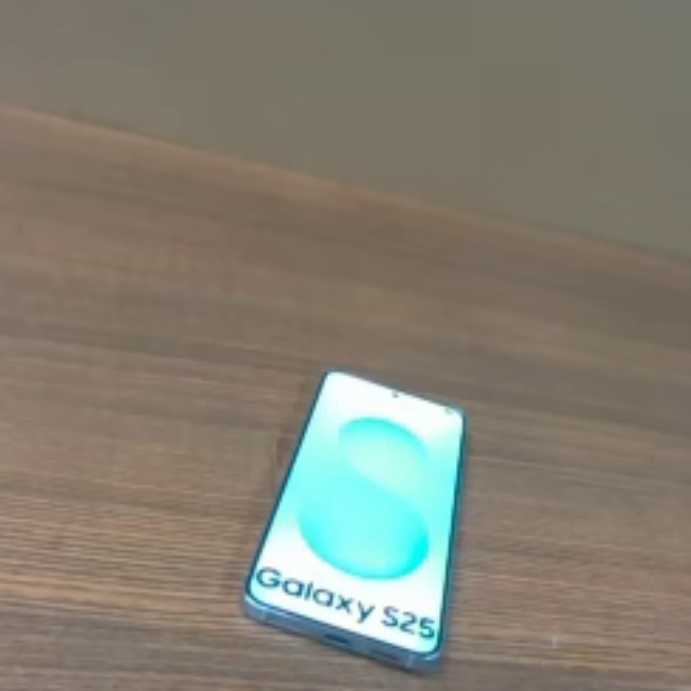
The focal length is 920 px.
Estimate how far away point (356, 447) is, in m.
0.382
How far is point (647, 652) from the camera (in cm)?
34.2
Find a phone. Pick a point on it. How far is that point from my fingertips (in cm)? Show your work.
Where the fingertips would meet: at (377, 625), depth ≈ 9.5 cm
Phone: at (348, 576), depth ≈ 32.1 cm
Forward = object depth − fingertip depth = 32.1 − 9.5 = 22.6 cm
Right of the fingertips ≈ -1.2 cm
Down from the fingertips ≈ 6.3 cm
Total distance = √(forward² + right² + down²) = √(22.6² + (-1.2)² + 6.3²) = 23.5 cm
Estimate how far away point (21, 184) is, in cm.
49.0
